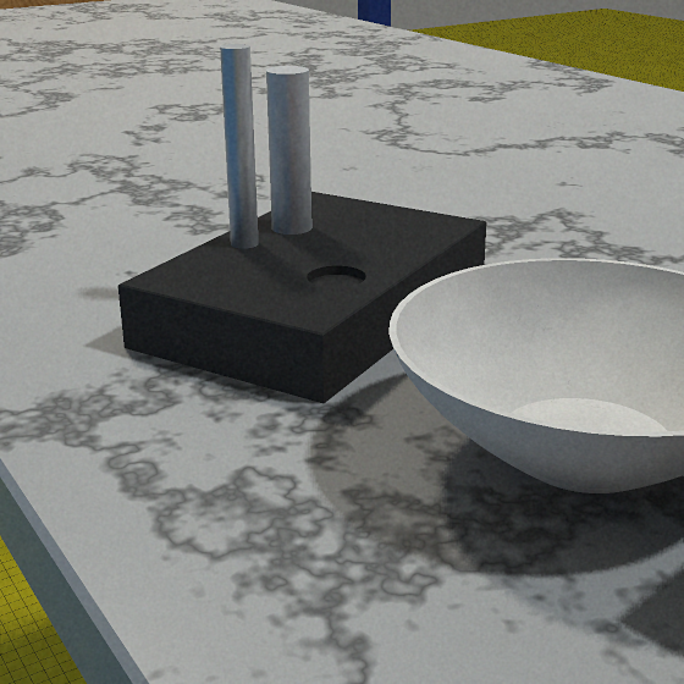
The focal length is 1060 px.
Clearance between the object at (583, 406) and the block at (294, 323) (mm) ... 26mm
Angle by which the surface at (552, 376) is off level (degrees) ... 40°
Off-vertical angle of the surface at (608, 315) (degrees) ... 41°
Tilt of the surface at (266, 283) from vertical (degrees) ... 90°
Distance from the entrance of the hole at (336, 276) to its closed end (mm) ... 3mm
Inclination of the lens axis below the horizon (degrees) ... 25°
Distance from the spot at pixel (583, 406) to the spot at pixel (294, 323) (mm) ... 83mm
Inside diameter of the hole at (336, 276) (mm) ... 19mm
